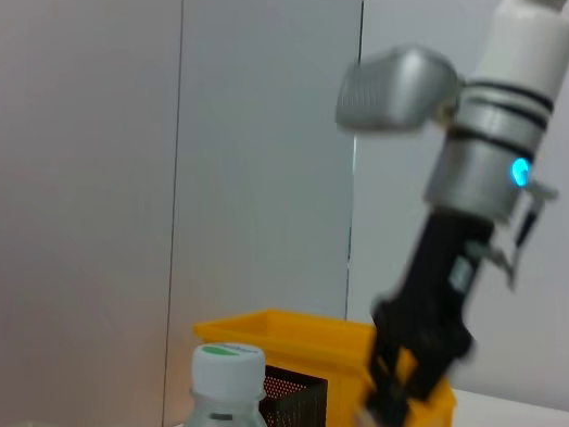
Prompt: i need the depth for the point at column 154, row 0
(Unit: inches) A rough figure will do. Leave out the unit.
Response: 26

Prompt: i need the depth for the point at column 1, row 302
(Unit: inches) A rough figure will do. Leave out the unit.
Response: 21

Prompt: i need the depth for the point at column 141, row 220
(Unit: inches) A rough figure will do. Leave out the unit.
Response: 25

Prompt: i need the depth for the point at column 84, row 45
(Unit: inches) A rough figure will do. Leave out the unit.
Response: 23

